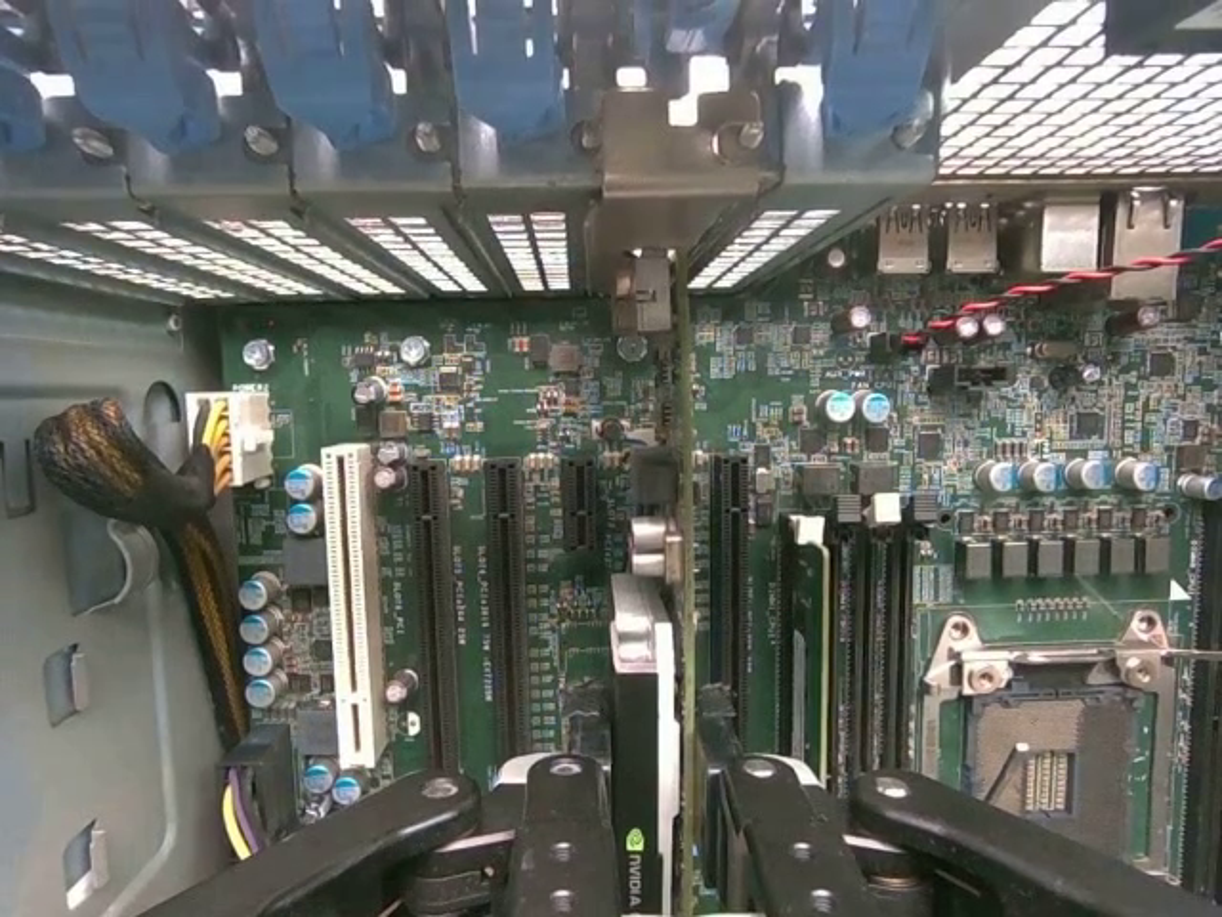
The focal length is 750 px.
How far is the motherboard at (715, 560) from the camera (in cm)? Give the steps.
Real size: about 27.4 cm
Endpoints: (237, 549), (1197, 573)
Apparent size = sqrt((1197 - 237)^2 + (573 - 549)^2) = 960 px
Depth = focal length * real size / apparent size = 750 * 27.4 / 960 = 21.4 cm
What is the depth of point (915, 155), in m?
0.097
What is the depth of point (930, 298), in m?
0.205
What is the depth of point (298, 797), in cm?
20.7
